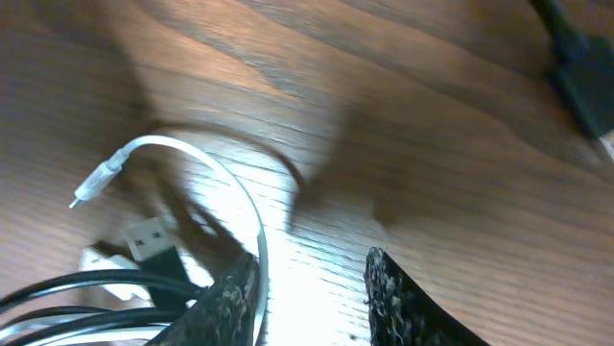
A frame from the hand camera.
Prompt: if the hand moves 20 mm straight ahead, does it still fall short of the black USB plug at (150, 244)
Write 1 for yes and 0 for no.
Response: 1

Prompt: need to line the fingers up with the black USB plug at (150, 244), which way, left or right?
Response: Left

